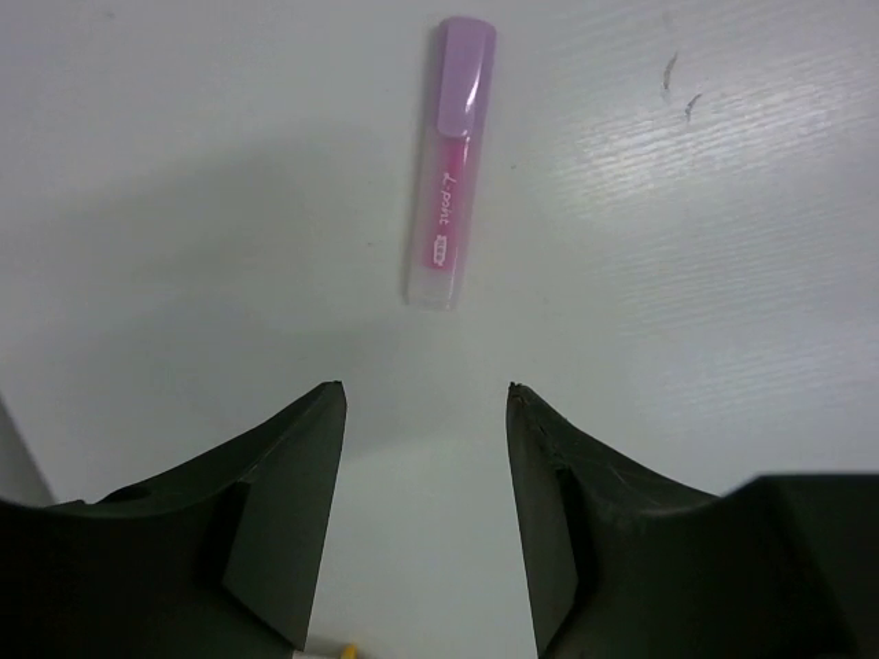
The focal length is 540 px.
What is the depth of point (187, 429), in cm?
27.1
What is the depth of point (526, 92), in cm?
22.3
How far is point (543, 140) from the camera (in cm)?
22.7
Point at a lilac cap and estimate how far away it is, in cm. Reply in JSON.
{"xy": [466, 80], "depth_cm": 21.4}
